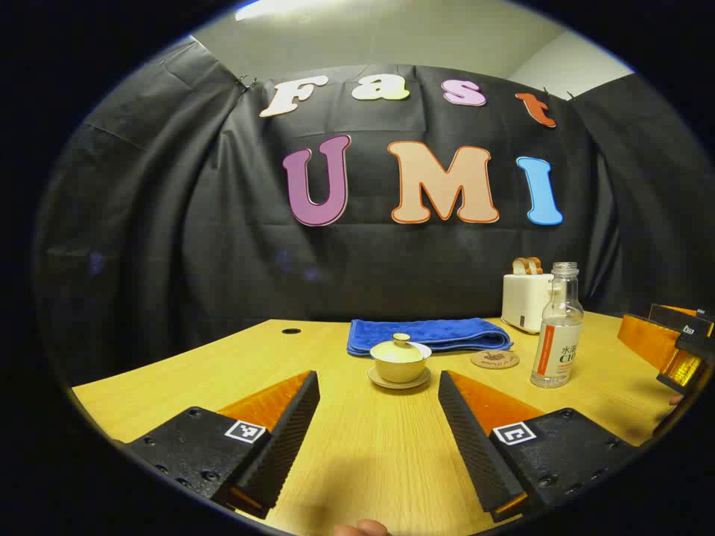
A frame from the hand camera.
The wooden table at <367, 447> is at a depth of 16 centimeters.
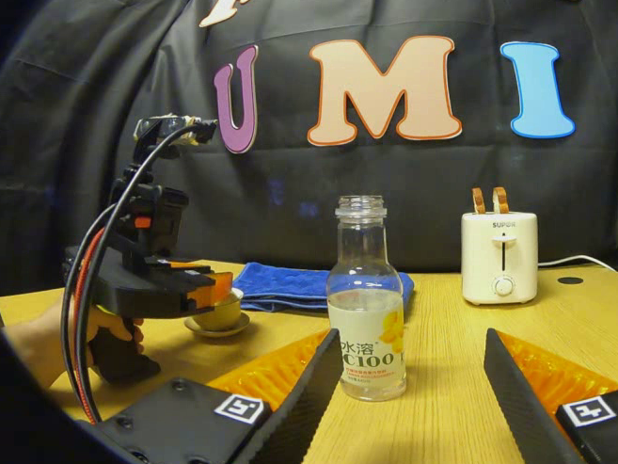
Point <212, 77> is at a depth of 86 centimeters.
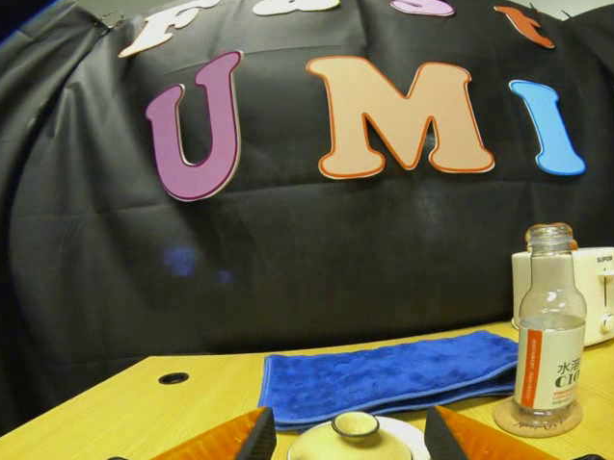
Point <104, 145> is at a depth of 58 centimeters.
